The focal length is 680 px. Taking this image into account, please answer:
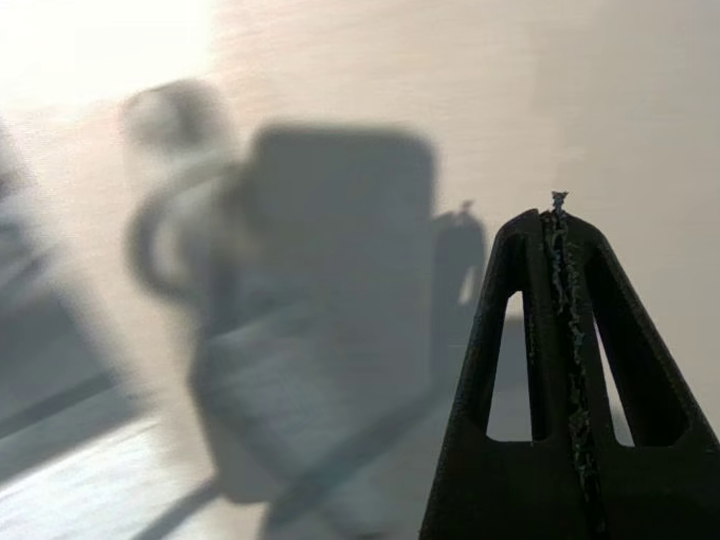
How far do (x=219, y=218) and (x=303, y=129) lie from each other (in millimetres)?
34

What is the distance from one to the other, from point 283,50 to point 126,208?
6.0 cm

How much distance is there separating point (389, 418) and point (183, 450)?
62 millimetres

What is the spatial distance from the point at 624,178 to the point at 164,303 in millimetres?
148

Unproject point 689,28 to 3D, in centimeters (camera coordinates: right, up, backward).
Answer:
(10.8, 8.0, -20.8)

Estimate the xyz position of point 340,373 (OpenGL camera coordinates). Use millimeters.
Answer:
(-5, -32, -220)

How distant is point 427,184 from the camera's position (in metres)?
0.209

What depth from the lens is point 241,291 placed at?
0.209m

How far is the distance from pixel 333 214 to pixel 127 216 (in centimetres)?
5.5

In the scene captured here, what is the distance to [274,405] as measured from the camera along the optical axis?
0.219m

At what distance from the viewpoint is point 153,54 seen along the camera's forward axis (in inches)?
7.51

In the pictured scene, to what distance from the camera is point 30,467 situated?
0.217m

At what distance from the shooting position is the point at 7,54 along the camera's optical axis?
0.186 meters

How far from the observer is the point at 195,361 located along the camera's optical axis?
21.2cm

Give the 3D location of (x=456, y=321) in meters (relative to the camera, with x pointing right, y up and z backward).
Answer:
(0.032, -0.017, -0.220)

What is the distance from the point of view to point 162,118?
0.195 meters

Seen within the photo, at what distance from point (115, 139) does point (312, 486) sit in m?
0.120

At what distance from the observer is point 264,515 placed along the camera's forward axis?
0.228m
